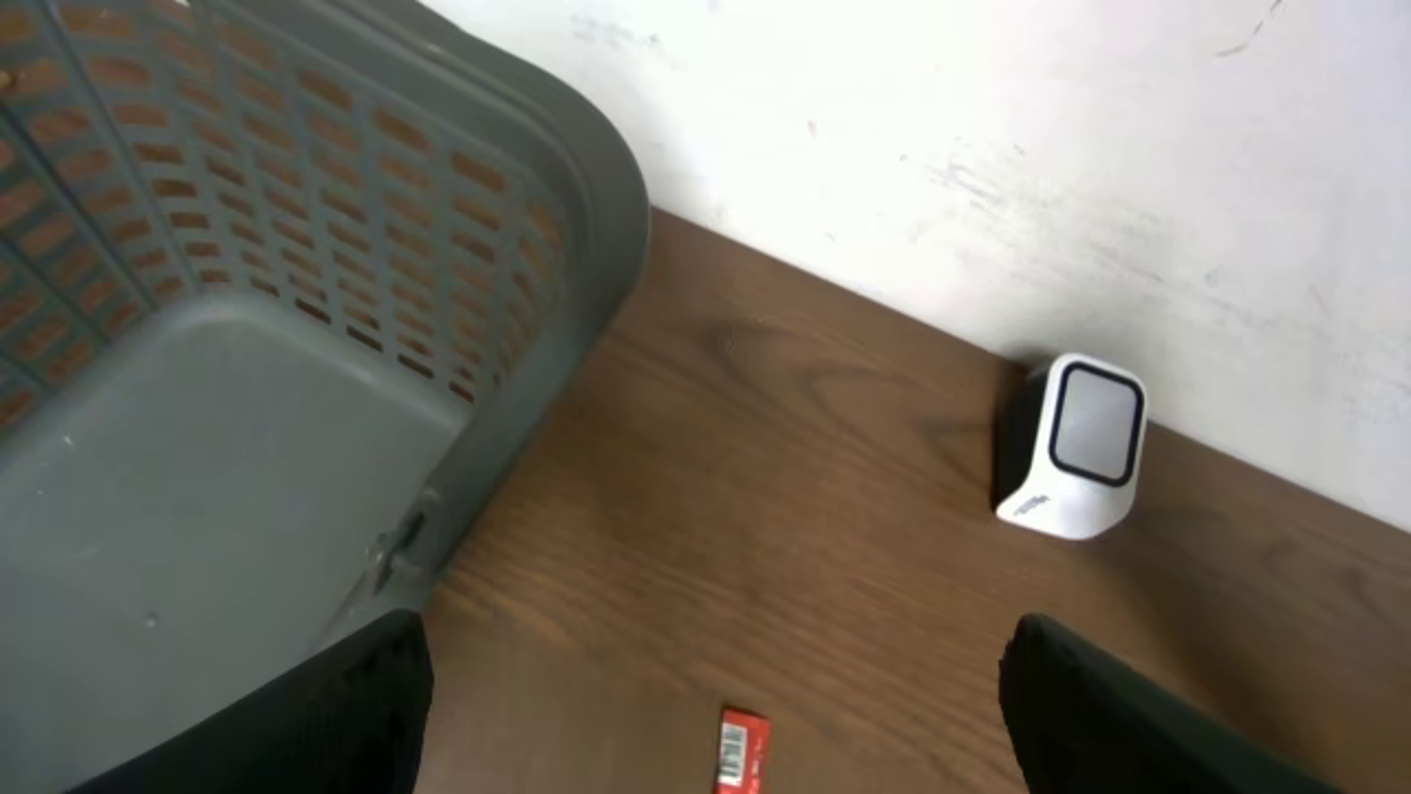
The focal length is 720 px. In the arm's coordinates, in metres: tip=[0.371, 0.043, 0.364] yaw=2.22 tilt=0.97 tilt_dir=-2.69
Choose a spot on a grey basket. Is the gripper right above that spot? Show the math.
Grey basket: at (325, 206)
Where the gripper would land: (523, 742)
Gap right in the image ≈ -0.143 m
Gap up in the image ≈ 0.245 m
Image right, in the arm's axes = (cos(yaw), sin(yaw)) = (cos(2.22), sin(2.22)) = (-0.605, 0.797)
Image up, in the arm's axes = (-sin(yaw), cos(yaw)) = (-0.797, -0.605)
Move = gap right * image right + gap up * image up = -0.143 * (-0.605, 0.797) + 0.245 * (-0.797, -0.605) = (-0.109, -0.262) m
Goal = tip + move = (0.371, 0.043) + (-0.109, -0.262) = (0.262, -0.219) m
Distance to move = sqrt((-0.109)^2 + (-0.262)^2) = 0.284 m
Lined up (within 0.02 m)? 0.284 >= 0.02, so no
